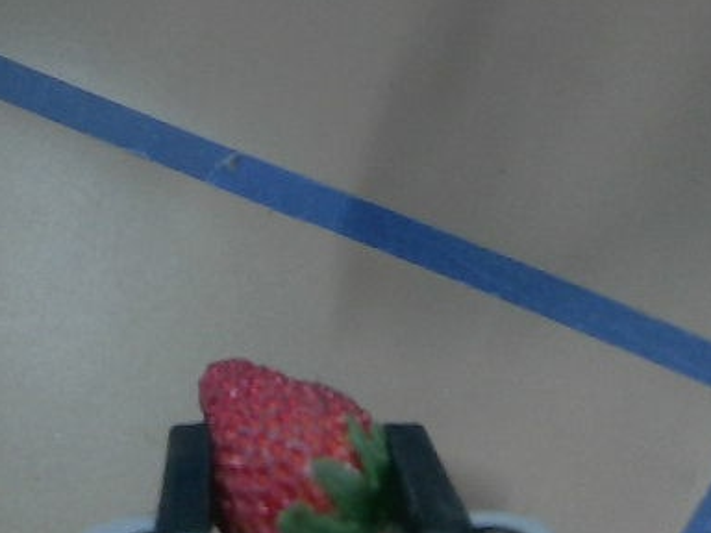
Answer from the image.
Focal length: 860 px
The TCP, moving up or down in the tool frame to center on the strawberry at pixel x=300, y=461, needs to go 2 cm up.
